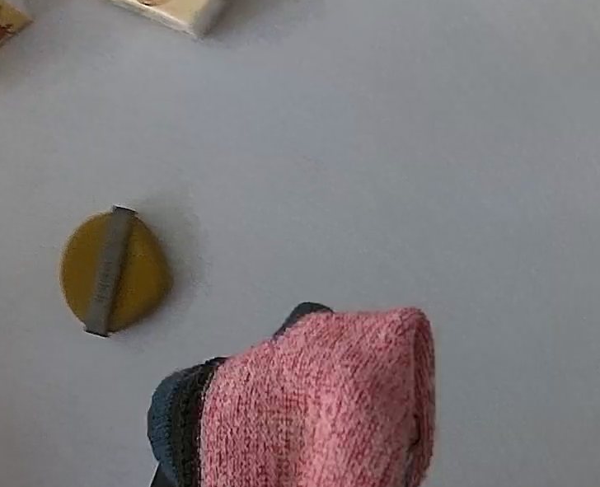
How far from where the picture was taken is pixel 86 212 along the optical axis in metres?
0.199

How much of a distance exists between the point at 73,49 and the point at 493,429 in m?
0.247

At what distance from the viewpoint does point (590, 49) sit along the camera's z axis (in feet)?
0.660

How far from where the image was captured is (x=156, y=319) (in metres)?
0.195

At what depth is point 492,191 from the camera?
19.7 centimetres

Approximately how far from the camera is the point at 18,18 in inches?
8.08

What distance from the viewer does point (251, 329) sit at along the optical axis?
0.634 ft

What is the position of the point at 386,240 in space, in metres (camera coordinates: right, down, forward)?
(0.034, -0.002, 0.196)

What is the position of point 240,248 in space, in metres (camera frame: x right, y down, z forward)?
(-0.023, 0.002, 0.196)

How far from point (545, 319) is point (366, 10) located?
5.88 inches

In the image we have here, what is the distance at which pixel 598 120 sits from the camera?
7.85 inches

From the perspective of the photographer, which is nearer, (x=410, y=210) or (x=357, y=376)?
(x=357, y=376)

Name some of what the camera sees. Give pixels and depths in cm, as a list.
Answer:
- dark cuff (189, 447): 8.1 cm
- grey strip (114, 273): 18.9 cm

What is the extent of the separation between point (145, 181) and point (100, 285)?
0.046m

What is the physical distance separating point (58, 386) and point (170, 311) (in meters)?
0.062

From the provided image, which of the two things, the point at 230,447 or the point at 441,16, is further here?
the point at 441,16

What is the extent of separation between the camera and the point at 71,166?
0.201 meters
